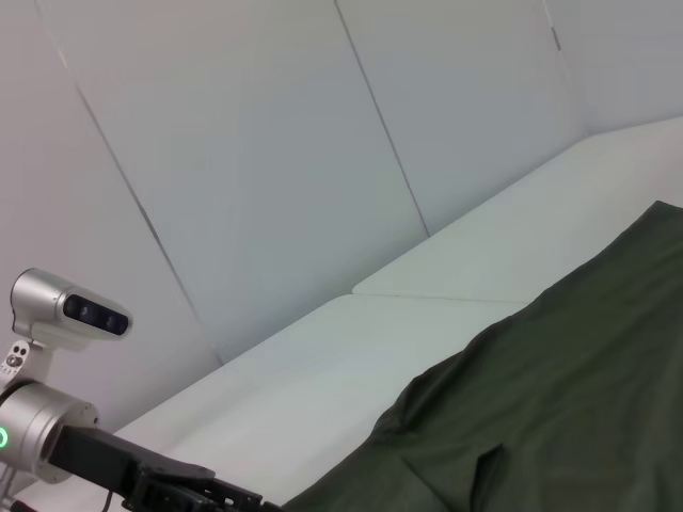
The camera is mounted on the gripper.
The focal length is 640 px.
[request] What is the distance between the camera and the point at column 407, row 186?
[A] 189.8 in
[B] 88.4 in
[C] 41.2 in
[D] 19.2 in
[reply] C
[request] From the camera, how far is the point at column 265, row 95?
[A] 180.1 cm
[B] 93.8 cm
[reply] B
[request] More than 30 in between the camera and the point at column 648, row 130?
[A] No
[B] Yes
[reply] B
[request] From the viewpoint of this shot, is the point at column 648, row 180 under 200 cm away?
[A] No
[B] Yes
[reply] B
